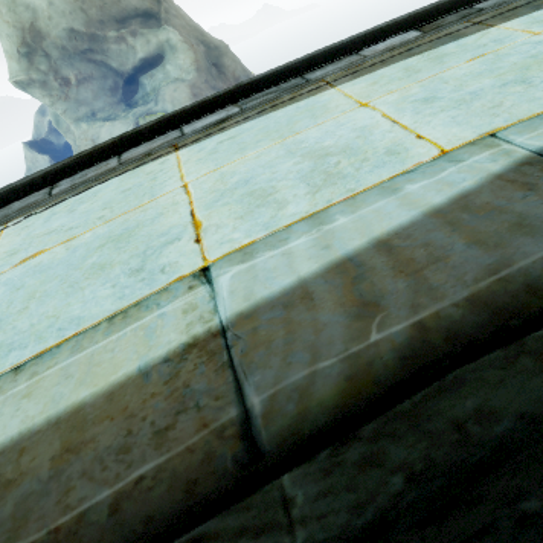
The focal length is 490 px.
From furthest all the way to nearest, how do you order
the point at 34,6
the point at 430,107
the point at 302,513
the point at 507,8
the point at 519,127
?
the point at 34,6 > the point at 507,8 > the point at 430,107 > the point at 519,127 > the point at 302,513

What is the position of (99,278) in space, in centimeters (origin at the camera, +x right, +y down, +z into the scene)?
(-50, 2, 159)

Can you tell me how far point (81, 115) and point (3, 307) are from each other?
43053mm

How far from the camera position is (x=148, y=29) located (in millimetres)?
39783

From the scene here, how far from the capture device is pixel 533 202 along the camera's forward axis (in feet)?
2.95

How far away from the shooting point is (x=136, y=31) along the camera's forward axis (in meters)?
39.7

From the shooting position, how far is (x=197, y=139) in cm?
295

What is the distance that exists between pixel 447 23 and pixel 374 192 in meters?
2.52

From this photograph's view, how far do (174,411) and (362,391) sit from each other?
337mm

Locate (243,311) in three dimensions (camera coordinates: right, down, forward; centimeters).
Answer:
(-5, 8, 104)

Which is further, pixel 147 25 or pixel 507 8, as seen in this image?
pixel 147 25

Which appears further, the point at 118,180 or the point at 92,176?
the point at 92,176

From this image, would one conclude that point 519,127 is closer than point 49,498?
No

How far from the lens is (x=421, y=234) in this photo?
98cm

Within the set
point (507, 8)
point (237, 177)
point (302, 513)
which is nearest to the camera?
point (302, 513)

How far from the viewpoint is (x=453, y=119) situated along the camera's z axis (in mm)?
1486

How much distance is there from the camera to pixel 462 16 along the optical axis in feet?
10.3

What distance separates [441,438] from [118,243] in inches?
60.2

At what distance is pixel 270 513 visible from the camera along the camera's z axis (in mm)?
519

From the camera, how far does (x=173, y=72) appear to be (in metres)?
39.8

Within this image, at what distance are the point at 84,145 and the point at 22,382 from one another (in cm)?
4174

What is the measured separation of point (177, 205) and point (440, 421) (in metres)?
1.58

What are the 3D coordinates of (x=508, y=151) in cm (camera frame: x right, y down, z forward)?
(59, -30, 113)
